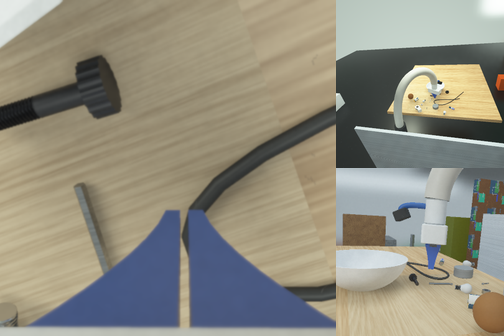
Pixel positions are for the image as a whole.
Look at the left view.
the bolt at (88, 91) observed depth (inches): 5.0
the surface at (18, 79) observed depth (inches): 5.7
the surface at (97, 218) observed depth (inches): 6.6
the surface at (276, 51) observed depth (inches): 5.4
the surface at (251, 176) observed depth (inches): 6.2
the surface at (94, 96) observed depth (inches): 5.0
